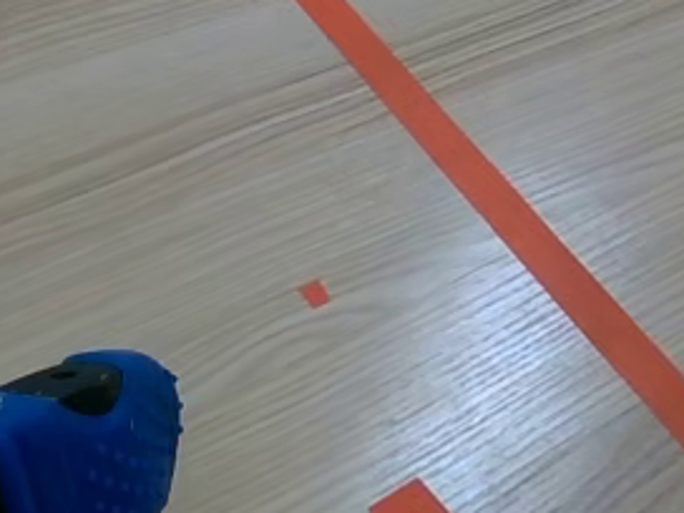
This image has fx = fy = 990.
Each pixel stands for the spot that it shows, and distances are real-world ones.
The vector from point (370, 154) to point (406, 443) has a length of 0.132 metres.
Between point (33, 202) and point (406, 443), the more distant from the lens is point (33, 202).
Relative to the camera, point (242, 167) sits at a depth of 0.400 metres.
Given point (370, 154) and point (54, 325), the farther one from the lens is point (370, 154).
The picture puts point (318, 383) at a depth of 0.339 metres.
